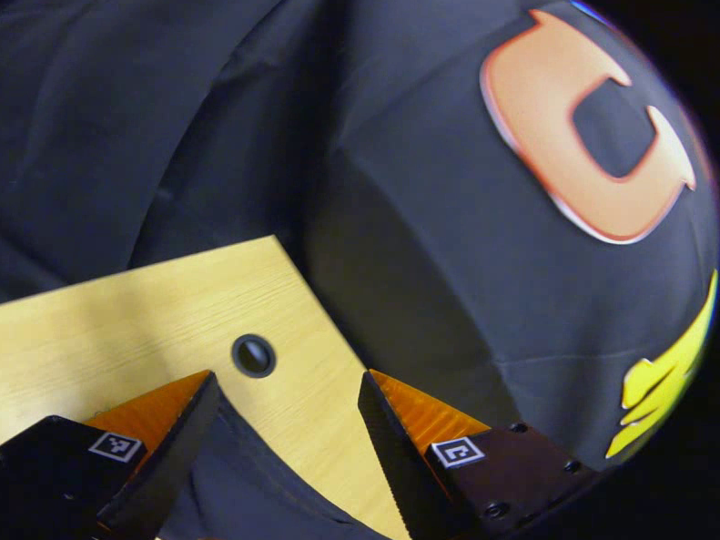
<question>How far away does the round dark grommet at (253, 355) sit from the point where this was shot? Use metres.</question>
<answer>0.361 m</answer>
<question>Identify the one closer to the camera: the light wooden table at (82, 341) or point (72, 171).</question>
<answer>the light wooden table at (82, 341)</answer>
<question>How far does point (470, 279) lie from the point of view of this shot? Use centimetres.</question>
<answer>29.5 cm</answer>
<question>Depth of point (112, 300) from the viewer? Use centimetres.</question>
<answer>24.5 cm</answer>
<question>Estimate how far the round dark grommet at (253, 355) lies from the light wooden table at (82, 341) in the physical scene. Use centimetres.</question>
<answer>22.5 cm</answer>
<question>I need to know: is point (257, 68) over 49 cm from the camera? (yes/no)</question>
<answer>no</answer>
